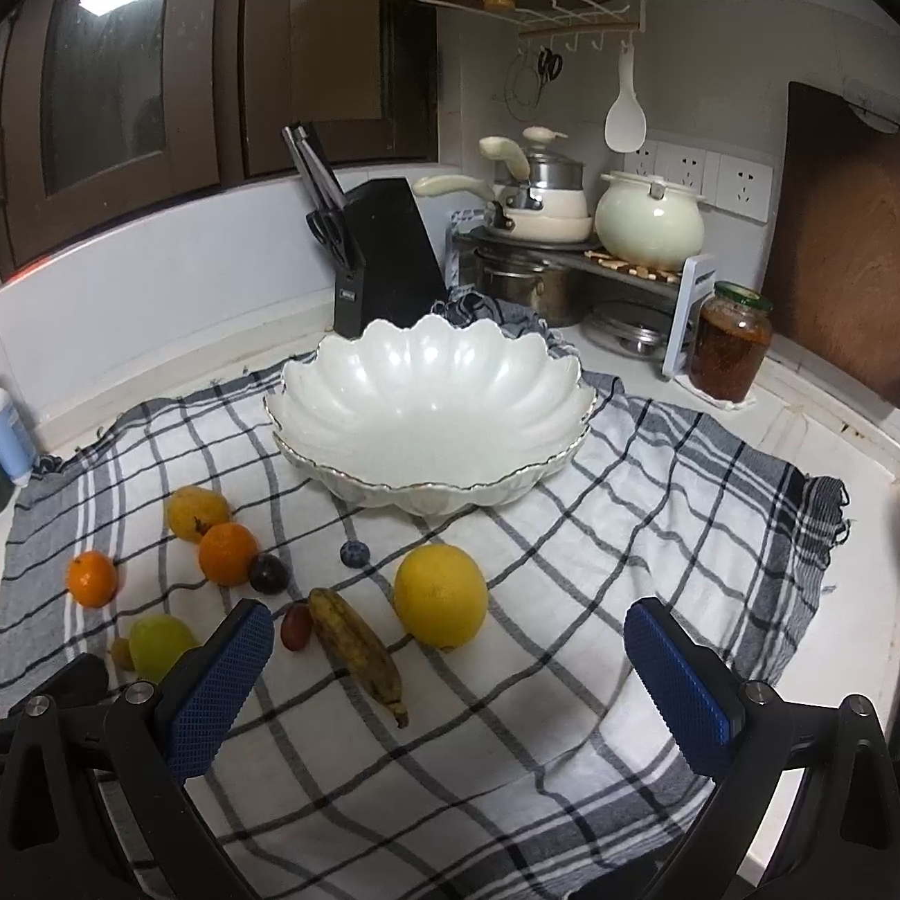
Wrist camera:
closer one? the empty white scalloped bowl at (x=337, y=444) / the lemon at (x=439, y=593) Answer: lemon
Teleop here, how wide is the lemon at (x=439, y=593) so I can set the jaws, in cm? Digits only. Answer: 5.4
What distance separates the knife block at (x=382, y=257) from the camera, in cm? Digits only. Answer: 51.1
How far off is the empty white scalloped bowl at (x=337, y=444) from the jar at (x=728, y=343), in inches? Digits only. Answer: 18.2
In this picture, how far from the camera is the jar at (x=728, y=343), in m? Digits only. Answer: 0.420
